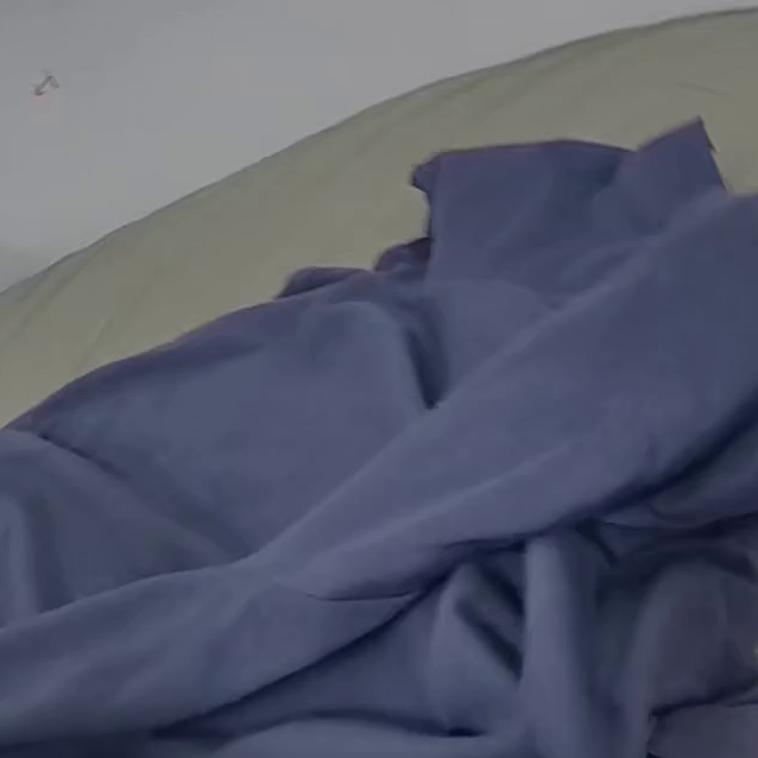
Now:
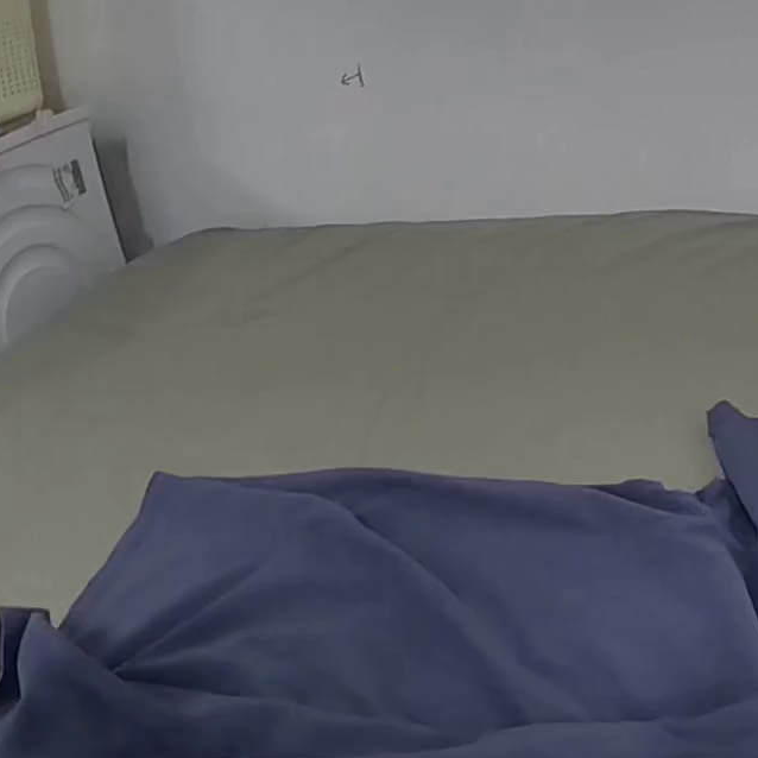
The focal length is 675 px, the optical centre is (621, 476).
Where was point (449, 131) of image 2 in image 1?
[159, 94]
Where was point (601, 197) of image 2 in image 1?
[349, 100]
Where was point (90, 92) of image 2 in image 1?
out of view
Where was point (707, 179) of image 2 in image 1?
[466, 33]
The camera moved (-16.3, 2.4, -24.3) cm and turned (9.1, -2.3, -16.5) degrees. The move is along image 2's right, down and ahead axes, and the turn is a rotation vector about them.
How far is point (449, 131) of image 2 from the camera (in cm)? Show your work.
In image 1: (159, 94)
Lens distortion: too large to triangulate
Depth by eye ≈ 107.9 cm
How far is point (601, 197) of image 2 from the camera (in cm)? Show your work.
In image 1: (349, 100)
Lens distortion: too large to triangulate
Depth by eye ≈ 112.0 cm
